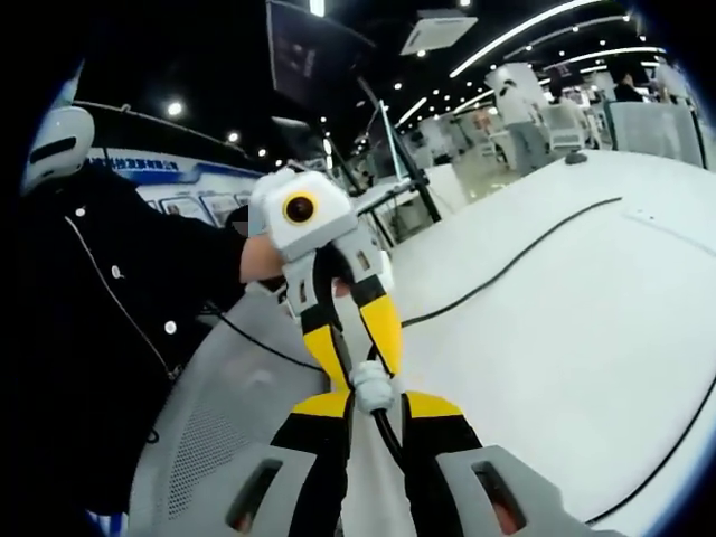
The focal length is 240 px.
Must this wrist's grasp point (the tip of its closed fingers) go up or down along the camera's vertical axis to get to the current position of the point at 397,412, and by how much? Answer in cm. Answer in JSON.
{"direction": "down", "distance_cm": 7.9}

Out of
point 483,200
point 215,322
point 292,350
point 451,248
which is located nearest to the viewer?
point 215,322

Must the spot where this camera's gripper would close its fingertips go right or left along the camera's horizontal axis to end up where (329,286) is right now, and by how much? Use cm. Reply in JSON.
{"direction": "left", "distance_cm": 3.6}

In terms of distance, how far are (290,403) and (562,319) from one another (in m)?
0.329

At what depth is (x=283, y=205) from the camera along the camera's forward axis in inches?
6.13

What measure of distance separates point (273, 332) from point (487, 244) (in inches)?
15.74

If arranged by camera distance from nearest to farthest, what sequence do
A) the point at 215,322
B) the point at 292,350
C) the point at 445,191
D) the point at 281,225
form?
the point at 281,225
the point at 215,322
the point at 292,350
the point at 445,191

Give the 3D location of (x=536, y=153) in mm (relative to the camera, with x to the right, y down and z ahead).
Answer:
(2144, -1560, 2124)

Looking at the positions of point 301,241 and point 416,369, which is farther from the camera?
point 416,369

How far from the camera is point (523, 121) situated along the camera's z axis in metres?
1.994

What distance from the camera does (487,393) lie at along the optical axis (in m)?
0.180

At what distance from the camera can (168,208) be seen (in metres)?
1.506

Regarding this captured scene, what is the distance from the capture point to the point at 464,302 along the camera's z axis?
0.305m

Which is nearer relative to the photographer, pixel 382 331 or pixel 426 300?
pixel 382 331

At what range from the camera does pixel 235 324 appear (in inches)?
11.90

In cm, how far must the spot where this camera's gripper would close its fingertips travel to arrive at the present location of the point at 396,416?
12.1

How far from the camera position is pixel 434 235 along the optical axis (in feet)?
1.839

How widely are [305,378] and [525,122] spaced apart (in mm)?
3365

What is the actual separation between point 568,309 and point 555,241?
15.5 cm

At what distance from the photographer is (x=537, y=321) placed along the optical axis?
207 millimetres

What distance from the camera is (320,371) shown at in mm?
334

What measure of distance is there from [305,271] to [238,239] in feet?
0.763

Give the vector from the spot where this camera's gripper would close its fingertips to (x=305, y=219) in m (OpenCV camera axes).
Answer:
(-0.048, -0.103, 0.037)

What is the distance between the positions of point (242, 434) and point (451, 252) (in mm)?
451

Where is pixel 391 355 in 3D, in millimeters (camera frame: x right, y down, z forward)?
(16, 52, 152)

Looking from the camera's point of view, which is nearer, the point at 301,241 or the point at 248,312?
the point at 301,241

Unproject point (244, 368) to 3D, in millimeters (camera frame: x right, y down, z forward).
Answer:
(-155, 116, 255)
